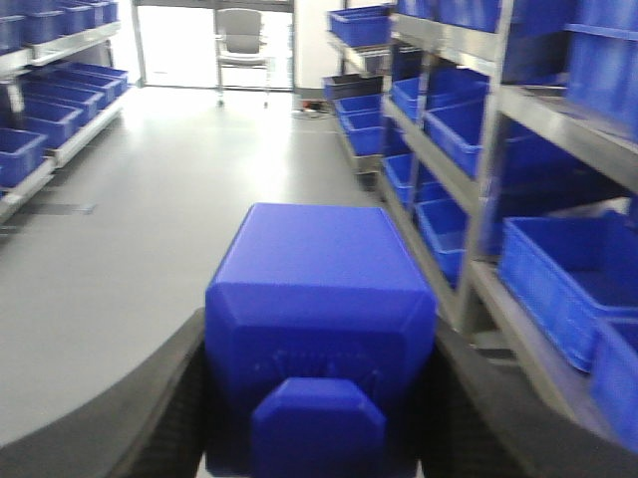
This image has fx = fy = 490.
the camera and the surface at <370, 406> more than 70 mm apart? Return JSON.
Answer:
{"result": true}
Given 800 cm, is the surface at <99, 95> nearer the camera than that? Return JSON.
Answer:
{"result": true}
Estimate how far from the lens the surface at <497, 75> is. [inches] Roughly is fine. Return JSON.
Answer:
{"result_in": 51}
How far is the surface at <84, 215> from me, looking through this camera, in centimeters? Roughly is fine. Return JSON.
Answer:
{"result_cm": 253}
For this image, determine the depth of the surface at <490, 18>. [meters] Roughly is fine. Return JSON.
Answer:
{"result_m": 1.36}
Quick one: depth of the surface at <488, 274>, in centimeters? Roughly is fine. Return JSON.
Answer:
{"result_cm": 138}
